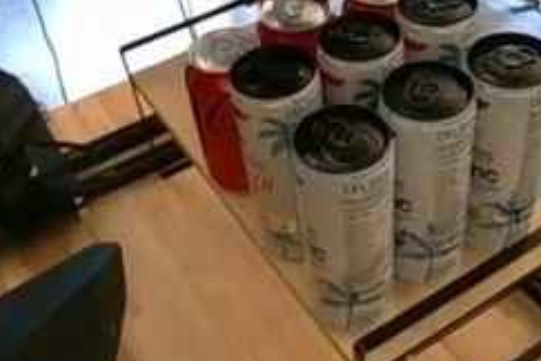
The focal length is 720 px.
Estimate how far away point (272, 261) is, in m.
0.542
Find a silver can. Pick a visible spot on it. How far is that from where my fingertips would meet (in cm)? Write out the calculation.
Where the fingertips would meet: at (380, 273), depth ≈ 10.9 cm
Silver can: at (357, 47), depth ≈ 46.2 cm
Ahead = object depth − fingertip depth = 46.2 − 10.9 = 35.3 cm
Right of the fingertips ≈ 1.9 cm
Down from the fingertips ≈ -8.3 cm
Distance = √(ahead² + right² + down²) = √(35.3² + 1.9² + (-8.3)²) = 36.3 cm
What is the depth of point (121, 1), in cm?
273.7
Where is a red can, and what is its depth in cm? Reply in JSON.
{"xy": [214, 114], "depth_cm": 54.3}
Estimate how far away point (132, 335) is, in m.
0.671
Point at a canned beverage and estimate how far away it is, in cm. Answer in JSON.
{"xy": [274, 72], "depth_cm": 45.1}
